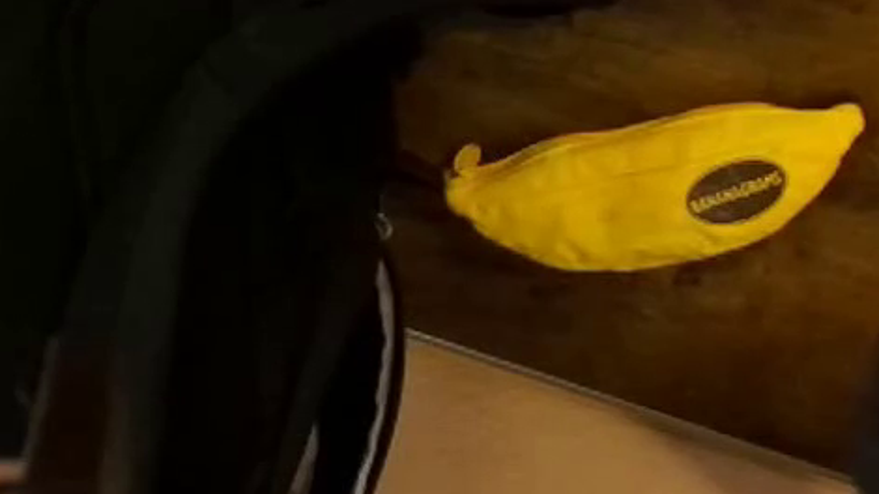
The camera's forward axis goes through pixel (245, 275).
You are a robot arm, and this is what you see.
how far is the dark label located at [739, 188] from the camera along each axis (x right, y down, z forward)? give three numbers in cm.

[25.2, -4.4, 70.4]

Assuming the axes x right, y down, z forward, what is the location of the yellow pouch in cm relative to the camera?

[20.5, -4.0, 71.7]

